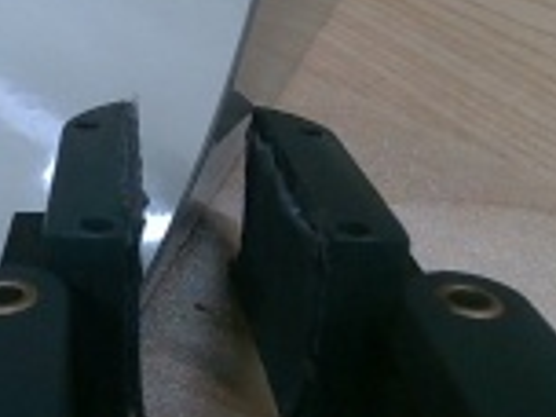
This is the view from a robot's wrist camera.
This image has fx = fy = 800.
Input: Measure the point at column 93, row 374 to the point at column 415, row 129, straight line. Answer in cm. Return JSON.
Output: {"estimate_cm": 7.3}
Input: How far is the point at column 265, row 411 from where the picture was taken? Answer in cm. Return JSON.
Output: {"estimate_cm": 10.5}
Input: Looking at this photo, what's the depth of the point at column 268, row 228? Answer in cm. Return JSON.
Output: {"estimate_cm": 8.4}
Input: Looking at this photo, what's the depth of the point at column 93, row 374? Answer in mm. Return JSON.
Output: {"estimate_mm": 73}
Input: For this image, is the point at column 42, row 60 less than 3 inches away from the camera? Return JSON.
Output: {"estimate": false}
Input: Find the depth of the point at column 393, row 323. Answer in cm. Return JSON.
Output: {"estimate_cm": 7.2}
